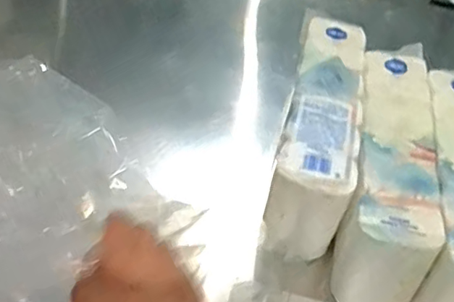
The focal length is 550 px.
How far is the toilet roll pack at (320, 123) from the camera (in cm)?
78.1
